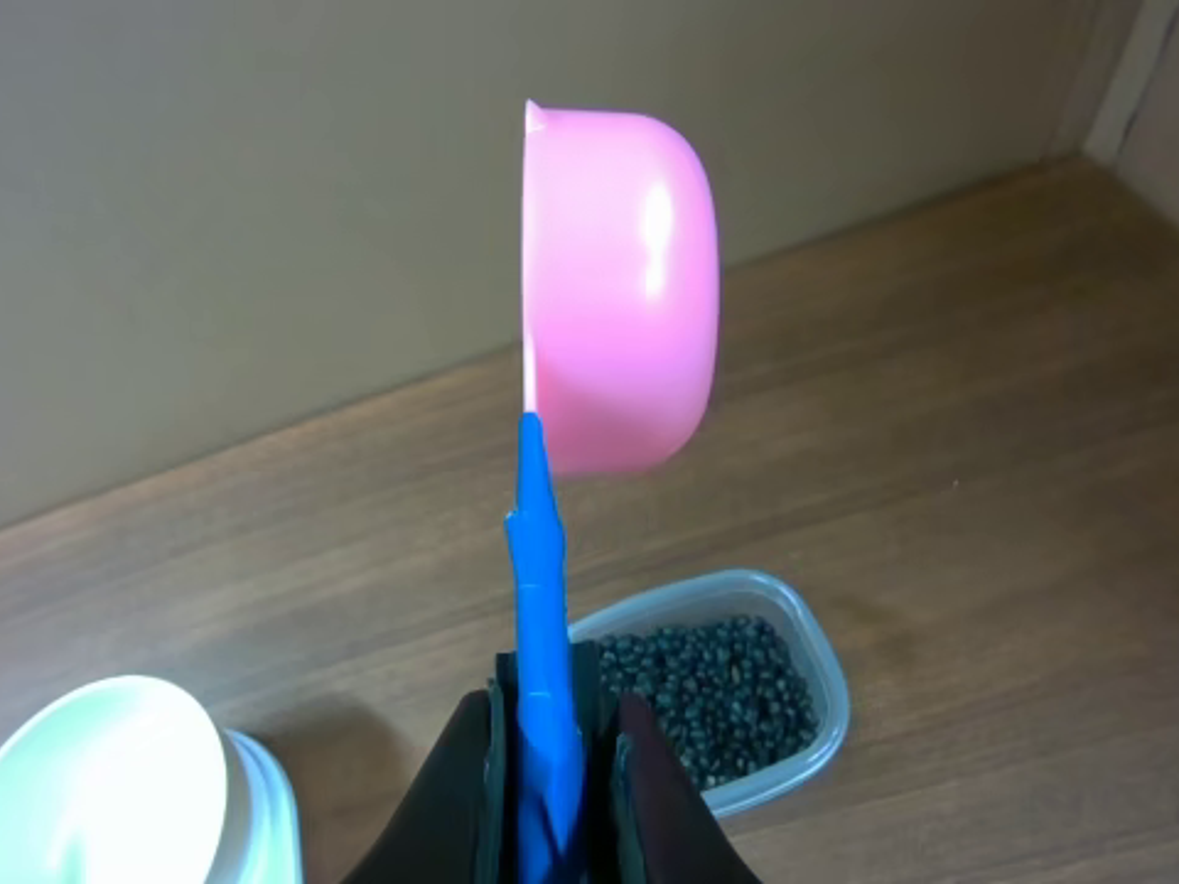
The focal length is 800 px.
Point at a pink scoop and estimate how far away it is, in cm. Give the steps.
Position in the image: (620, 209)
Opposite edges: (620, 114), (620, 470)
Apparent span = 470 - 114 = 356 px
Actual span ≈ 6.6 cm
Distance = focal length × actual span / apparent span = 800 × 6.6 / 356 = 14.8 cm
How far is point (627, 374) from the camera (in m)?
0.139
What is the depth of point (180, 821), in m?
0.474
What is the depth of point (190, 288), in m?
0.563
